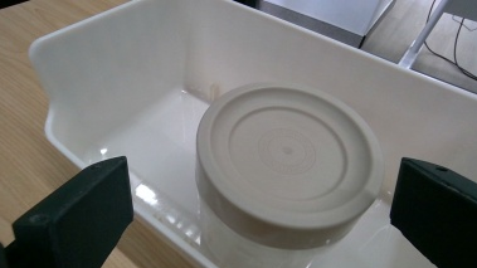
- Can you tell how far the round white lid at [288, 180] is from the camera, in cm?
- 10.8 cm.
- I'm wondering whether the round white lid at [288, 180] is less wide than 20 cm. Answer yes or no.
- Yes.
